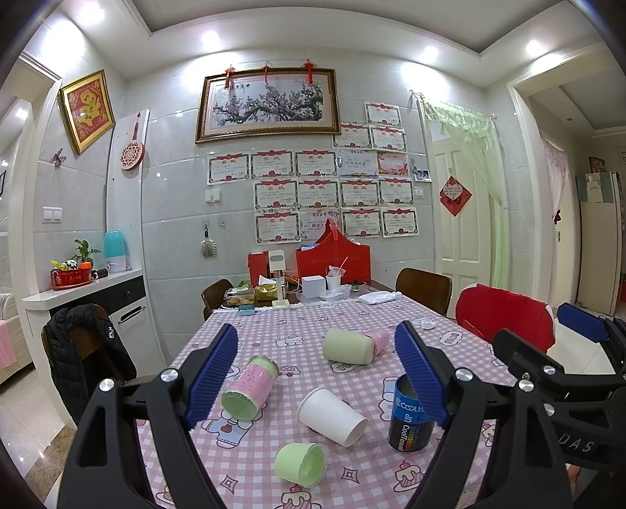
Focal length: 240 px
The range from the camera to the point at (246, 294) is 105.9cm.
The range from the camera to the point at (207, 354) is 9.1cm.
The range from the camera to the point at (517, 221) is 162.3cm.
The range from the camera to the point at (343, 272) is 112.5cm.
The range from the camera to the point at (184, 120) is 127.3cm.
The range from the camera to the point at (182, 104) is 125.3cm.
